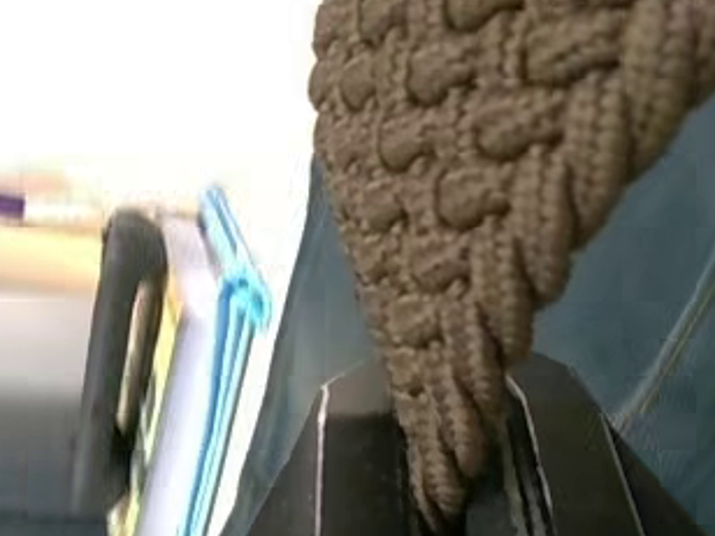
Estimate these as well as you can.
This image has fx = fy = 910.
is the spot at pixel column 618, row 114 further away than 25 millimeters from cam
yes
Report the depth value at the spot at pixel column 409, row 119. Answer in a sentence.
From the lens, the spot at pixel column 409, row 119 is about 72 millimeters away.
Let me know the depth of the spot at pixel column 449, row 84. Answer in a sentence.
The camera is separated from the spot at pixel column 449, row 84 by 70 millimeters.
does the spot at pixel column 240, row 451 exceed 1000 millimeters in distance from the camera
no
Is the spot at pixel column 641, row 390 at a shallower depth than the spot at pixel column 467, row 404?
no
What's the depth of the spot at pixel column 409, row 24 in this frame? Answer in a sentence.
The spot at pixel column 409, row 24 is at a depth of 73 millimeters.
